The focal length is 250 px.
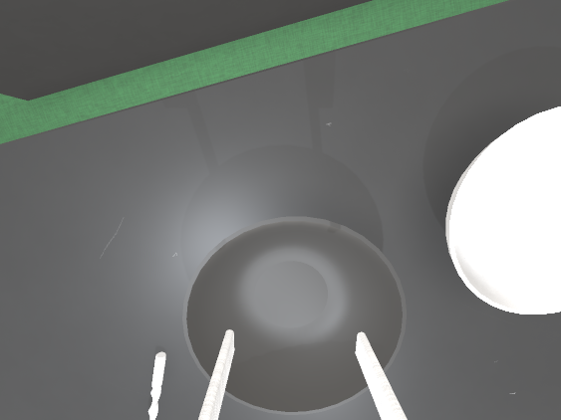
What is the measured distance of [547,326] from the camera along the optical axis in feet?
0.763

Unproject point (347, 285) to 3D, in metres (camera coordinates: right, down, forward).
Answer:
(0.058, 0.066, 0.213)

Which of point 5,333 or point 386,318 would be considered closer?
point 386,318

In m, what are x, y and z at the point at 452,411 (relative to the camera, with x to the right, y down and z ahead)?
(0.178, 0.209, 0.249)

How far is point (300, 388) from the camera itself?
0.671 feet

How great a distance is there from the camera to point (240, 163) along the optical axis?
202mm

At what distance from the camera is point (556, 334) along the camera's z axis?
234 mm

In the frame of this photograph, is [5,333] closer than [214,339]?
No

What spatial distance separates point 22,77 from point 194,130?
84.0 cm

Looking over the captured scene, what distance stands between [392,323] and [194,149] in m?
0.207

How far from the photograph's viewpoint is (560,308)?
0.182 meters

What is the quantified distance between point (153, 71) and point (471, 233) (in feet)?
3.033

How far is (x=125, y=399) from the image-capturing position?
0.241 meters

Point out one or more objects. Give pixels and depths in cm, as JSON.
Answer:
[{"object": "bowl", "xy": [294, 313], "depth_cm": 22.2}]

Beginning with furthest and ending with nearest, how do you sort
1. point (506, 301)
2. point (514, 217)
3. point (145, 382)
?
point (145, 382), point (514, 217), point (506, 301)

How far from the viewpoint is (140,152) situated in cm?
19.9

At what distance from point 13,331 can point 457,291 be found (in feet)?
1.376

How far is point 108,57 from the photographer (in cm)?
68.5
